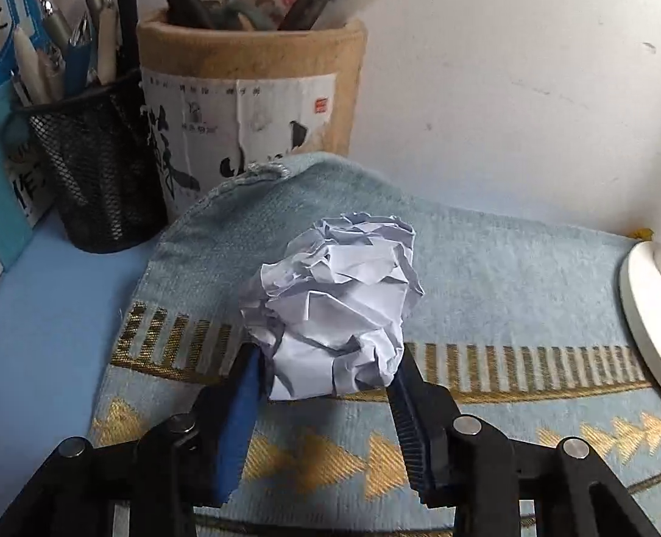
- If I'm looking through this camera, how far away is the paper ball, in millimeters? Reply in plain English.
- The camera is separated from the paper ball by 99 mm.
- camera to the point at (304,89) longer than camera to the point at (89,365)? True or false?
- False.
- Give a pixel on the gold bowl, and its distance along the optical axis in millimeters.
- I can't find the gold bowl in this picture.
